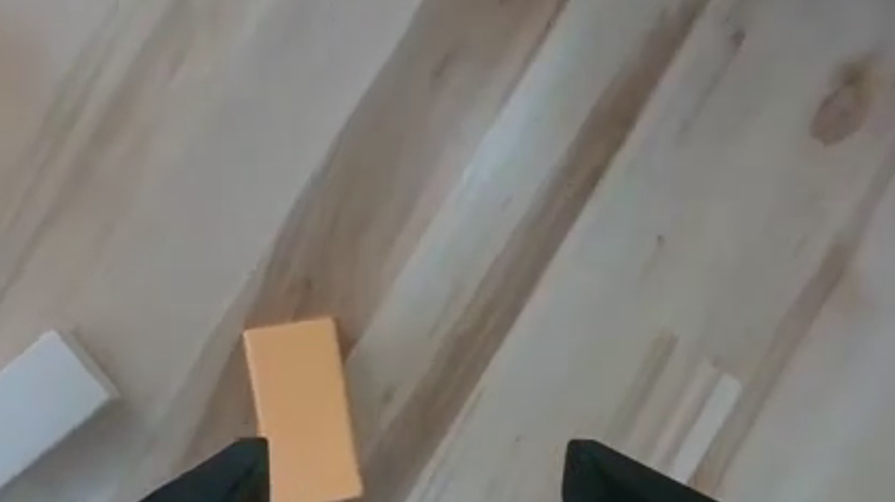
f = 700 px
(1) If you removed whichever of the pale block seen at (7, 416) or the orange block seen at (300, 414) is further right in the image, which would remain?
Options: the pale block | the orange block
Solution: the pale block
(2) From the camera's view, the space between the orange block seen at (300, 414) and the pale block seen at (7, 416) lies on which side of the orange block seen at (300, 414), left or right?
Options: left | right
Solution: left
